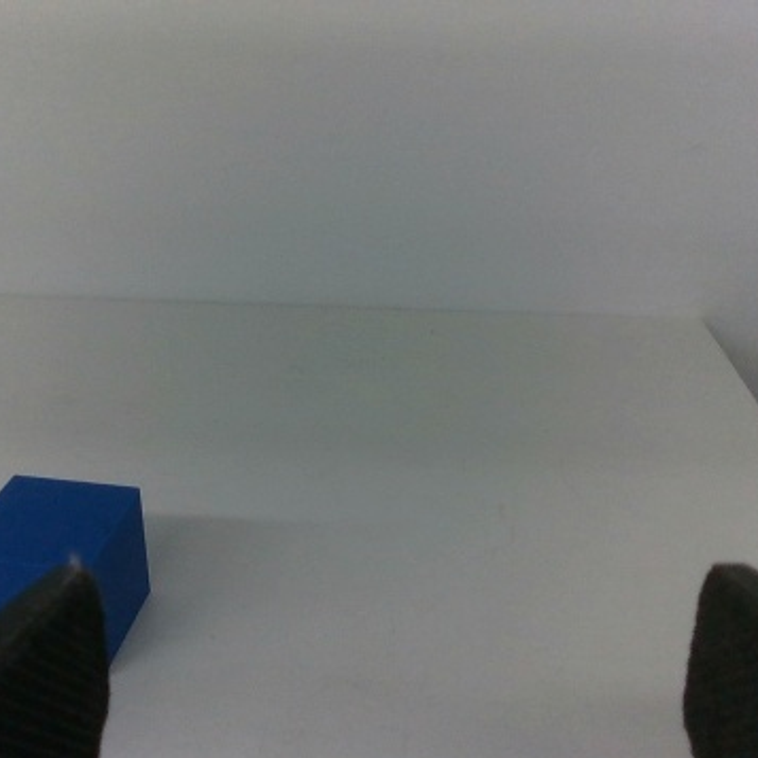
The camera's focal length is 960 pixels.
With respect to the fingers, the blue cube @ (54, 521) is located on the left.
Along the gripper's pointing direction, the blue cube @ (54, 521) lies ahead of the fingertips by 20.7 cm.
